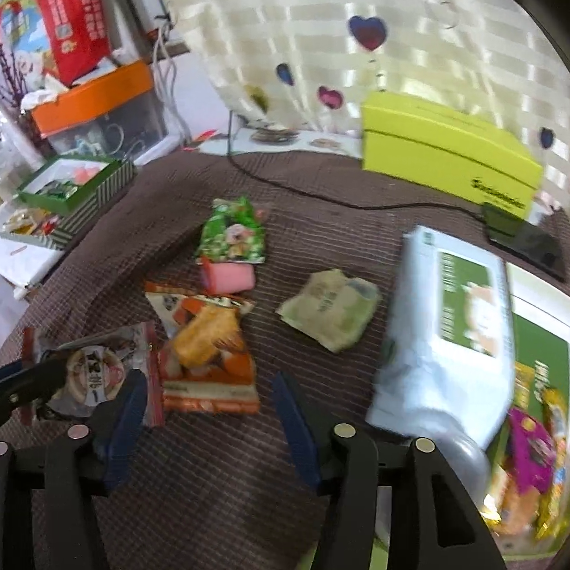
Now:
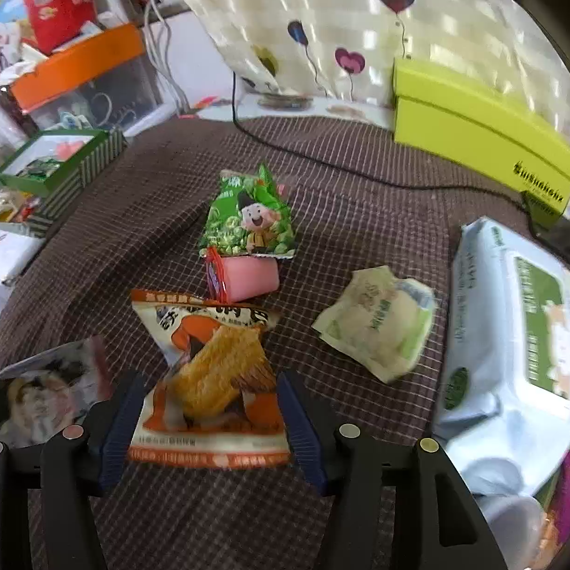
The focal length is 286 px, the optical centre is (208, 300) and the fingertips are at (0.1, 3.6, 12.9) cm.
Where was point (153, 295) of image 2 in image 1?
[161, 287]
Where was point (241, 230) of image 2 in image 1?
[226, 243]
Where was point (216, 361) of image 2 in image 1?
[203, 328]
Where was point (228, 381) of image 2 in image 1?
[212, 342]
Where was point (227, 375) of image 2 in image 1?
[211, 338]
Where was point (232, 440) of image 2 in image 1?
[215, 388]
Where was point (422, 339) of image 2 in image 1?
[364, 321]
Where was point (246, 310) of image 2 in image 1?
[227, 298]
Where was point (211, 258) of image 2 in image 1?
[203, 264]
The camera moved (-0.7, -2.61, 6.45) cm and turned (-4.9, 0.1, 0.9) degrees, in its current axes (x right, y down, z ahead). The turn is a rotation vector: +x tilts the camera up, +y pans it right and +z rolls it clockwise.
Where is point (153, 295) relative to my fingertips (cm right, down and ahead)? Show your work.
In image 1: (161, 287)
Lens distortion: small
Without the rotation = (161, 287) rotated by (4.9, -0.1, -0.9) degrees = (160, 263)
Disparity in y = 263 - 295 = -32 px
Pixels from centre = 263 - 300 = -37 px
Depth = (focal length × move down - pixels from centre × move ahead) / disparity = (286 × (-2.61) - (-37) × 6.45) / (-32) = (-746.46 - (-238.65)) / (-32) = -507.81 / (-32) = 15.9 cm
Right of the camera = (x - centre x) × depth / focal length = (153 - 208) × 15.9 / 286 = -3.1 cm
Down from the camera = (y - centre y) × depth / focal length = (295 - 300) × 15.9 / 286 = -0.3 cm
Offset = (right, down, depth) - fingertips = (-3.1, -0.3, 15.9) - (0.1, 3.6, 12.9) = (-3.2, -3.9, 3.0) cm
Between the fingers? no
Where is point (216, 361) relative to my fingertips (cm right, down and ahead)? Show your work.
In image 1: (203, 328)
Lens distortion: small
Without the rotation = (203, 328) rotated by (4.9, -0.1, -0.9) degrees = (203, 304)
Disparity in y = 304 - 361 = -57 px
Pixels from centre = 304 - 300 = 4 px
Depth = (focal length × move down - pixels from centre × move ahead) / disparity = (286 × (-2.61) - 4 × 6.45) / (-57) = (-746.46 - 25.8) / (-57) = -772.26 / (-57) = 13.5 cm
Right of the camera = (x - centre x) × depth / focal length = (216 - 208) × 13.5 / 286 = 0.4 cm
Down from the camera = (y - centre y) × depth / focal length = (361 - 300) × 13.5 / 286 = 2.9 cm
Offset = (right, down, depth) - fingertips = (0.4, 2.9, 13.5) - (0.1, 3.6, 12.9) = (0.3, -0.7, 0.6) cm
Between the fingers? maybe
